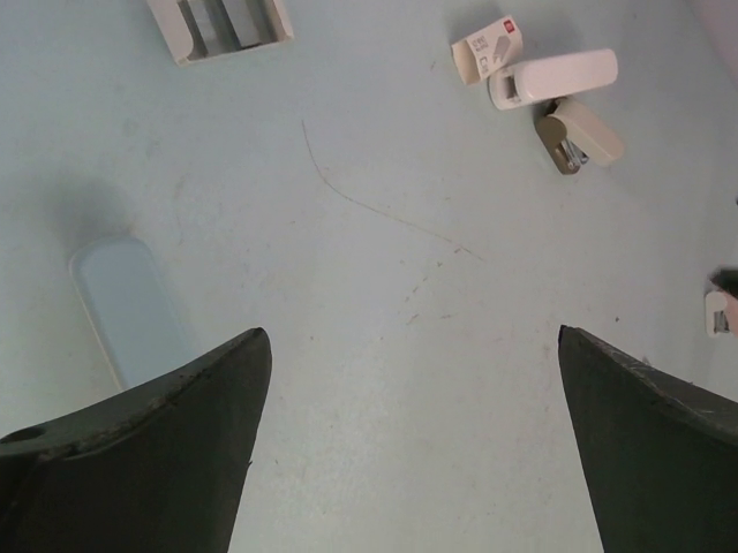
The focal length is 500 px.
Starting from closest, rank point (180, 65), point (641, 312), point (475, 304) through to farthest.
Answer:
point (180, 65) < point (475, 304) < point (641, 312)

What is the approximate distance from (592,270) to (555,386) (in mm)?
115

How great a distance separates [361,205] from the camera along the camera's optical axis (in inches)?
12.07

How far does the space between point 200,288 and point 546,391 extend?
0.303 meters

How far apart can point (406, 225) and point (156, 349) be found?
173 mm

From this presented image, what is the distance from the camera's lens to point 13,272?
0.217m

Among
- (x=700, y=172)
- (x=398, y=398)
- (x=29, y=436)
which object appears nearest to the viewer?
(x=29, y=436)

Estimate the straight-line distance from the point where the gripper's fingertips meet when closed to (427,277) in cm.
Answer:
19.2

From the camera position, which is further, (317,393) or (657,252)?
(657,252)

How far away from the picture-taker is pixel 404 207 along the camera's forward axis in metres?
0.324

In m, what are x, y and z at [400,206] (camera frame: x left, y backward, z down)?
(-0.021, -0.323, -0.045)

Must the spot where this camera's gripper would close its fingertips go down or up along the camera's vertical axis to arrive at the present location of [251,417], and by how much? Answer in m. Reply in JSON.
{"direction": "down", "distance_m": 0.019}

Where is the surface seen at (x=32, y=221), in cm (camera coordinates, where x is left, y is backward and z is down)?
(14.0, -22.0, -2.3)

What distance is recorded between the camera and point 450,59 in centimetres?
33.8

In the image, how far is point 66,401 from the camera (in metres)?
0.230

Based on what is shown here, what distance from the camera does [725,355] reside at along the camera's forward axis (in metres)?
0.639

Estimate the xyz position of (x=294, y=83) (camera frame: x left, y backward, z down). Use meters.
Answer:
(0.040, -0.279, -0.107)

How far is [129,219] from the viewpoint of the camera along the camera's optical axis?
24.0 centimetres

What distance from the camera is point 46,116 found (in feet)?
0.725

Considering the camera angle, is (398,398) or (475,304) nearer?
(398,398)

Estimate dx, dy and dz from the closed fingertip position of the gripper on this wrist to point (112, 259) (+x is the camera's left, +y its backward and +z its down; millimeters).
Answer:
(113, -54, -25)

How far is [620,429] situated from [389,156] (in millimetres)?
246

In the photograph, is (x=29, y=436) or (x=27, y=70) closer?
(x=29, y=436)

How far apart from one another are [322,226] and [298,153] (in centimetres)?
4.3

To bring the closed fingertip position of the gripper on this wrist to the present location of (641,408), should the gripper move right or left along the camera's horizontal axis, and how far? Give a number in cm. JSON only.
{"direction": "right", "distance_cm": 3.8}

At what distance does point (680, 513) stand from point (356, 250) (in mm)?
244

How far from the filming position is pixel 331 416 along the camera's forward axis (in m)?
0.303
